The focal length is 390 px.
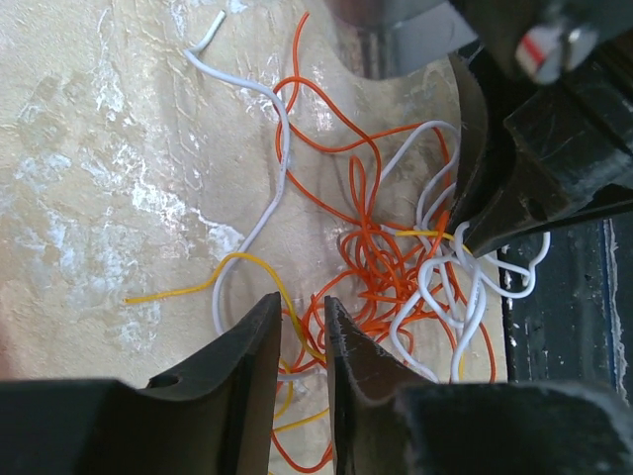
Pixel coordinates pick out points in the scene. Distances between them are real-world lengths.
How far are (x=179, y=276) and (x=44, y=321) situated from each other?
0.059 meters

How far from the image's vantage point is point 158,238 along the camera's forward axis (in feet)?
0.566

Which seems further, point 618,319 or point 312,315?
point 618,319

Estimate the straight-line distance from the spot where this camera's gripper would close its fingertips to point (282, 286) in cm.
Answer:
3.7

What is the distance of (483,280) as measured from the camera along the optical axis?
20.2cm

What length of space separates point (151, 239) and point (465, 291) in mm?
157

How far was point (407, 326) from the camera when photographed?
0.197 m

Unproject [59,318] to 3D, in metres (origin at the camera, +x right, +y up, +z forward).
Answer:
(-0.114, -0.034, 0.165)

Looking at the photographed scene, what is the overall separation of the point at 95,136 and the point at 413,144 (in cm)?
14.9

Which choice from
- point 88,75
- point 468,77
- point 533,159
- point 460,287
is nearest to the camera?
point 533,159

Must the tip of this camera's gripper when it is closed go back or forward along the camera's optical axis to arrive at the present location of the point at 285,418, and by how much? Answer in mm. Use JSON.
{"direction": "back", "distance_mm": 55}

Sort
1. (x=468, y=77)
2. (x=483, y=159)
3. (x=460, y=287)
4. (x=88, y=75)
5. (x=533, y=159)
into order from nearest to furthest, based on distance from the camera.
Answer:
(x=533, y=159)
(x=468, y=77)
(x=483, y=159)
(x=88, y=75)
(x=460, y=287)

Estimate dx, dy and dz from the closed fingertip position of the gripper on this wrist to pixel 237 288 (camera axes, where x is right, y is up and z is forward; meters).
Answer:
(-0.031, 0.002, 0.032)

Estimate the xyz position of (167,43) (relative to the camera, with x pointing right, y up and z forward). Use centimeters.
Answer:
(-7.0, 8.9, 17.1)

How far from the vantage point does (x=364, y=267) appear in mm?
191

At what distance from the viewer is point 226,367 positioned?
0.261 ft

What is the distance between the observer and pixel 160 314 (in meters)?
0.173

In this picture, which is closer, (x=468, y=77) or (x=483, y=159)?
(x=468, y=77)

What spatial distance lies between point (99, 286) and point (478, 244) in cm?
16.3

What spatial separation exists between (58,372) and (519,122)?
0.196 m

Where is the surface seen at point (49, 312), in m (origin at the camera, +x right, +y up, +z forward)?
(-0.118, -0.031, 0.164)

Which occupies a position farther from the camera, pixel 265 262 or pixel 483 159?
pixel 265 262

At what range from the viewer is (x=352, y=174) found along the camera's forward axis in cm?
18.8

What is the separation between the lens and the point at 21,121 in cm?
16.1

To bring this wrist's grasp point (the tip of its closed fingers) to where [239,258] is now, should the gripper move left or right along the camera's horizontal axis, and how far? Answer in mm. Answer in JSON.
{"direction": "left", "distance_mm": 30}

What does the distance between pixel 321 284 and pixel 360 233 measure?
1.24 inches

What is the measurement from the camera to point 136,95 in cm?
16.9
